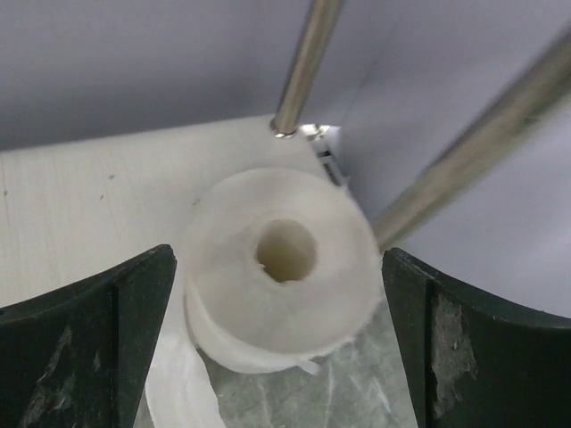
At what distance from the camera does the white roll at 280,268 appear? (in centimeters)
21.0 cm

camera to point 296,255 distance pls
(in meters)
0.206 m

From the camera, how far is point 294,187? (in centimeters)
21.3 cm

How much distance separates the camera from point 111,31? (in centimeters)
27.2 cm

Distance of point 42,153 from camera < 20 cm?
no

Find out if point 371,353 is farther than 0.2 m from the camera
yes

